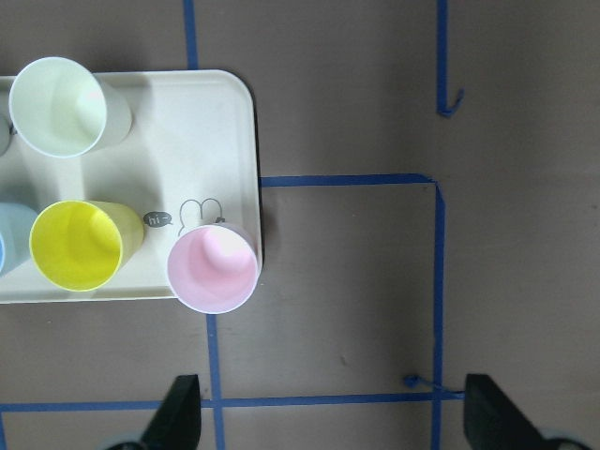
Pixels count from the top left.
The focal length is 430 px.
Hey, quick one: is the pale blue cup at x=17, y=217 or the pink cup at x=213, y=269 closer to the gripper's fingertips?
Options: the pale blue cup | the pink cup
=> the pink cup
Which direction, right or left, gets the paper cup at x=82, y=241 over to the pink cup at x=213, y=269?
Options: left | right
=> right
